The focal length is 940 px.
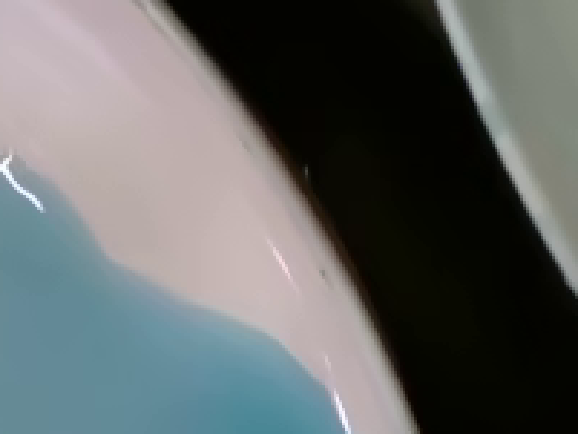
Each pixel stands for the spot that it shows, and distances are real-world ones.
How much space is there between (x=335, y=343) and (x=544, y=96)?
32 millimetres

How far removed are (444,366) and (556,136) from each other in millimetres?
26

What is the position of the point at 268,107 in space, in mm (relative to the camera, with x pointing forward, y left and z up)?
(92, 1, 10)

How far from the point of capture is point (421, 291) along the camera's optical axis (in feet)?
0.298

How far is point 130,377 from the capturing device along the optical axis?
101 mm

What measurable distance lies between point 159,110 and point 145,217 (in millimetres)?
11

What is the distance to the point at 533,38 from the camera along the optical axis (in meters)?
0.079

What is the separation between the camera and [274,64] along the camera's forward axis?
0.092 meters

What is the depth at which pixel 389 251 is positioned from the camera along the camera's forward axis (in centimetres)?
9.1

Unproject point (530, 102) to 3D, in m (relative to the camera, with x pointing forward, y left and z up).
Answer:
(0.079, -0.021, 0.010)

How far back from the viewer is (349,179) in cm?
9.0

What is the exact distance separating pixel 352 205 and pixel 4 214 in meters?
0.038

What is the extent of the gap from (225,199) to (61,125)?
1.9 cm

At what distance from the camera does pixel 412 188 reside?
0.294ft

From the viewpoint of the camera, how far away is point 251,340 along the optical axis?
9.6cm

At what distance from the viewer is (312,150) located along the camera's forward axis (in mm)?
91

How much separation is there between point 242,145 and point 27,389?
39mm

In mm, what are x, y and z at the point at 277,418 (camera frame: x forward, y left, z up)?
(96, 1, -20)
